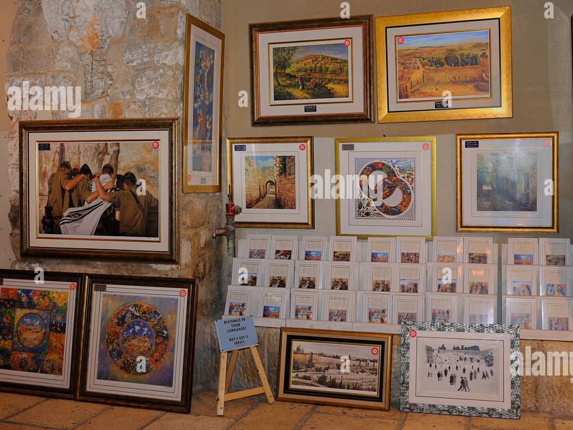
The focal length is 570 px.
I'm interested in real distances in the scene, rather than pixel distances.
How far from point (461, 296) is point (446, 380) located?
1.80ft

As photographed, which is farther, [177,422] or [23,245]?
[23,245]

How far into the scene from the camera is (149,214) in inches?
161

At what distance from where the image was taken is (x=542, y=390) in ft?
11.1

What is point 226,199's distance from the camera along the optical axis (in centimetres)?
461

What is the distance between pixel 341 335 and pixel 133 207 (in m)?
1.70

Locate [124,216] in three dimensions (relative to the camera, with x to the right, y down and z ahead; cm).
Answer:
(-112, 1, 416)

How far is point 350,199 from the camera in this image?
4.23m

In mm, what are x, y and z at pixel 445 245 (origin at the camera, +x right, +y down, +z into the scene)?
(1108, 211, 3904)

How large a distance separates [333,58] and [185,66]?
1.06 m

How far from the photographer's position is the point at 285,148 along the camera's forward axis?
14.3ft

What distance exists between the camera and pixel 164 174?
4.03 metres

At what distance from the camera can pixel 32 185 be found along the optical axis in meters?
4.42

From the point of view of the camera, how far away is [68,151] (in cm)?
431

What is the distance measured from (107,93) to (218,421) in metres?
2.39

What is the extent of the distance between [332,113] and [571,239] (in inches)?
75.0

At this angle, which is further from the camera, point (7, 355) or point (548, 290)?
point (7, 355)

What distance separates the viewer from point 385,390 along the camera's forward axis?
355 centimetres

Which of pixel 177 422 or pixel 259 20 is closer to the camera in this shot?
pixel 177 422

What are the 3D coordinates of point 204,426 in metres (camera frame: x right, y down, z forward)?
(-0.48, 1.26, 3.49)

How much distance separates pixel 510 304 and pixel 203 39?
2823mm
